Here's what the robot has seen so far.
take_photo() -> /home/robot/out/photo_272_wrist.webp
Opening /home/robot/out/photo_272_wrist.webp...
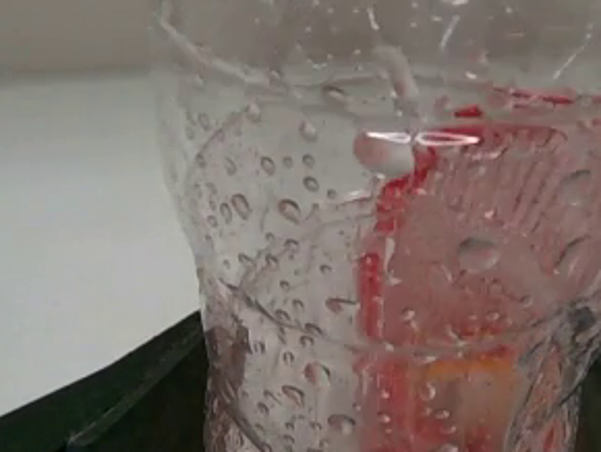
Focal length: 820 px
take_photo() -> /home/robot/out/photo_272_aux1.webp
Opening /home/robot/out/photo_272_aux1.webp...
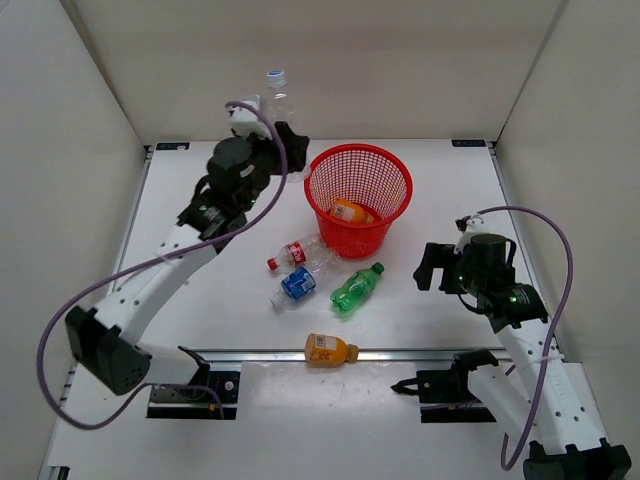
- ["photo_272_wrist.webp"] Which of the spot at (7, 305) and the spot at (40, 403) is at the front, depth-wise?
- The spot at (40, 403)
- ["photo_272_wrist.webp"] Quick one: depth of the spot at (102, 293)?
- Roughly 22.1 in
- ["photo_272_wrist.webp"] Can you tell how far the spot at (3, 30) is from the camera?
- Roughly 25.5 in
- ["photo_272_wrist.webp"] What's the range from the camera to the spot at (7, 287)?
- Roughly 21.9 in
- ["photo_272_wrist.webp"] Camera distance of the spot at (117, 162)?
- Roughly 24.4 in
